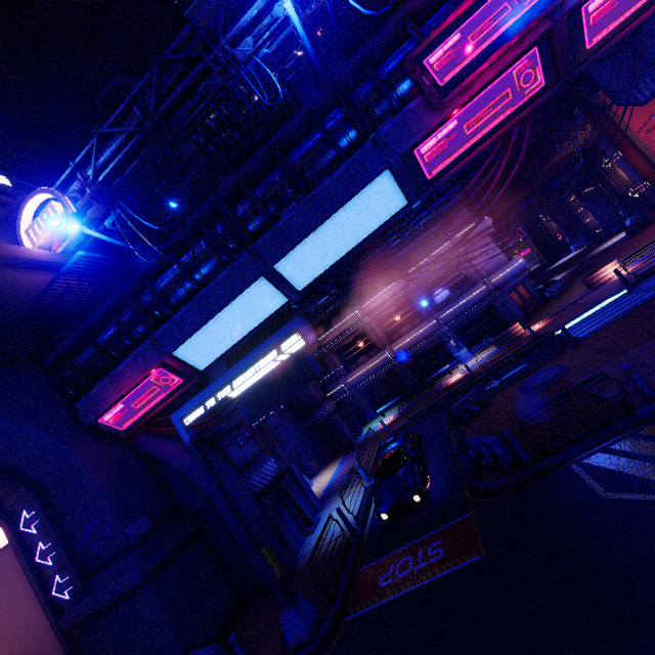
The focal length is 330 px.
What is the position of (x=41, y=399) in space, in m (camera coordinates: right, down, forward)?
(-10.84, 2.73, 12.41)

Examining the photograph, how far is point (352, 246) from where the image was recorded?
10.8 metres

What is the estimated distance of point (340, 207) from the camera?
9852 mm

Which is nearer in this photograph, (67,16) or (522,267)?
(522,267)

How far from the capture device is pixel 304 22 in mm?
41250

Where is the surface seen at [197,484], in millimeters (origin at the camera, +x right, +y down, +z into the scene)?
(-5363, 6457, 13461)

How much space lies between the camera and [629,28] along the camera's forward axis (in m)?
8.66

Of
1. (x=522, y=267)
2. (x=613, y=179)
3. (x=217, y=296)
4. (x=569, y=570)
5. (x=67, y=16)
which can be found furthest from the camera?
(x=67, y=16)

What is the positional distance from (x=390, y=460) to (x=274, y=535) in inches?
231

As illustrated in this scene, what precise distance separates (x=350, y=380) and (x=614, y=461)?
2278 centimetres

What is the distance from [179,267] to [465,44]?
10560 millimetres

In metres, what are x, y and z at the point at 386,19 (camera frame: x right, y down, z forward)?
(1.63, -8.51, 9.06)

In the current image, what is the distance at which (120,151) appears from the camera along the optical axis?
18.0m

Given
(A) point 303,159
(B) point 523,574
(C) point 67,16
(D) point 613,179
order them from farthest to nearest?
1. (C) point 67,16
2. (D) point 613,179
3. (A) point 303,159
4. (B) point 523,574

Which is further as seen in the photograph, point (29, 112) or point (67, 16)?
point (67, 16)

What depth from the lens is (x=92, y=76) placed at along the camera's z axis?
36.5 meters

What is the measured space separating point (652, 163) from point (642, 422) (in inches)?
1328

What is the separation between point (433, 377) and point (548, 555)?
2021 cm

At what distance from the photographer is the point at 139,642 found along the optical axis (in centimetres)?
1126

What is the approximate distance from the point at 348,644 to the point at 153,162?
2360 cm

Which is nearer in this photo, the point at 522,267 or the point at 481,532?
the point at 481,532

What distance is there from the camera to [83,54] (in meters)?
42.9

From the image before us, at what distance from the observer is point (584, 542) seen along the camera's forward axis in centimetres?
653
